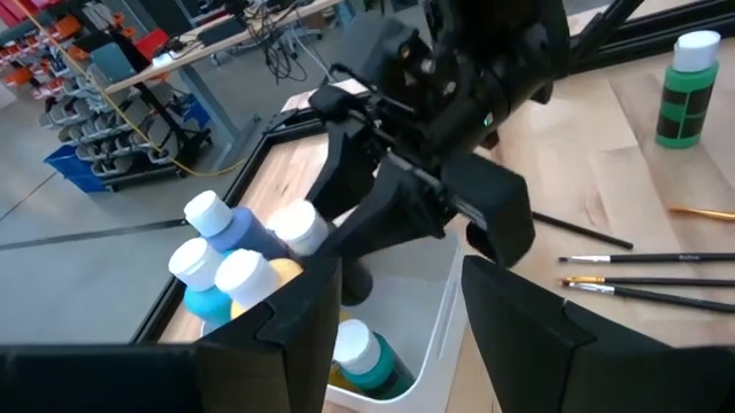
how far left-right is the standing bottle relative to the hand
Use cm. Tell me briefly.
Estimate: 25.2cm right.
